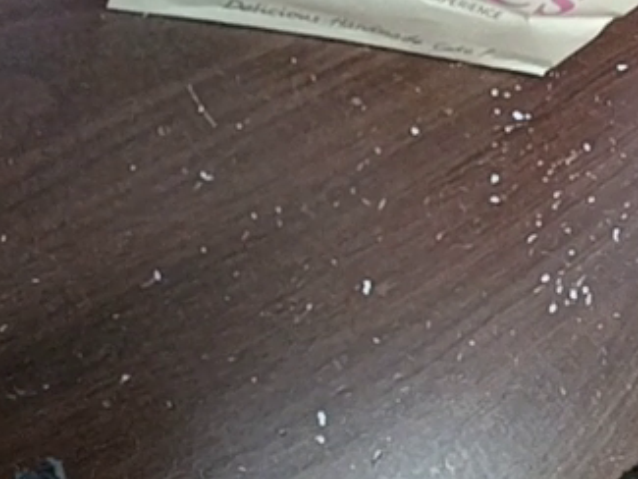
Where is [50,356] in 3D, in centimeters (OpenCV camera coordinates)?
(-8.1, 3.6, 18.8)

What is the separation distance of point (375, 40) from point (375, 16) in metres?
0.024

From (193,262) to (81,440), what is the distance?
0.225ft

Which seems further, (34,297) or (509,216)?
(509,216)

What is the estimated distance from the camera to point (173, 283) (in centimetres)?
21.0

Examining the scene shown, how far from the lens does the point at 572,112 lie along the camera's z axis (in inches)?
12.33

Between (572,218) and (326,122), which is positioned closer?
(326,122)

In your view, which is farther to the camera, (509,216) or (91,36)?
(509,216)

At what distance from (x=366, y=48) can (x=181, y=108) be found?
0.289 feet

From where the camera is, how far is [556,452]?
0.247 meters

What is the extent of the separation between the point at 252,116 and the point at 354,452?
125mm

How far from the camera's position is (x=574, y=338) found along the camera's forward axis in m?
0.268

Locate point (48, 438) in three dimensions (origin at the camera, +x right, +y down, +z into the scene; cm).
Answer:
(-8.0, 6.0, 18.0)

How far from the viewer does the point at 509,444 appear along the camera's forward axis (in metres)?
0.241

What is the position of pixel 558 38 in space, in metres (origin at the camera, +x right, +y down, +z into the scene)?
(0.104, -0.086, 0.263)

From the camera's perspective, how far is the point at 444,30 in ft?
0.832

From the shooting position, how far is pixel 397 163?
0.260 metres

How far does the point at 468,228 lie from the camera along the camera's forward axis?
26.3cm

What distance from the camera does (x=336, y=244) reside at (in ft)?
0.780

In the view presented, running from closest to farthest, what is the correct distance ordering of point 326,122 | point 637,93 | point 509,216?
point 326,122, point 509,216, point 637,93

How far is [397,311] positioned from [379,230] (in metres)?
0.031

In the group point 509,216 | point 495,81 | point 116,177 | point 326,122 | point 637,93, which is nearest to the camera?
point 116,177

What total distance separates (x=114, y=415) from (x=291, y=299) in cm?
7.1
